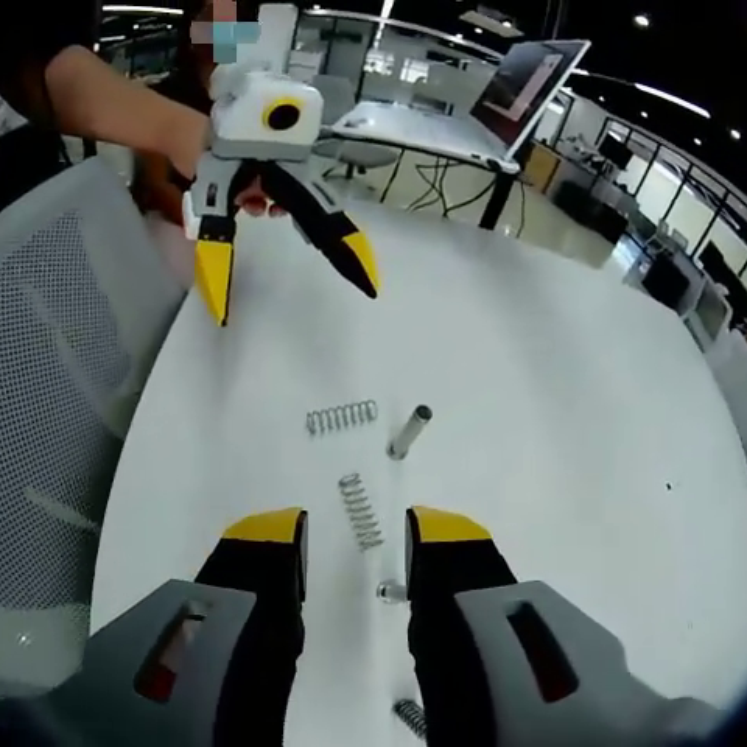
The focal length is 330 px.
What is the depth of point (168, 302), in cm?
28.6
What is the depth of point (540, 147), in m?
3.223
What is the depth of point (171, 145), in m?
0.205
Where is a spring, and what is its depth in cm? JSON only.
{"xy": [357, 413], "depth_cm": 25.2}
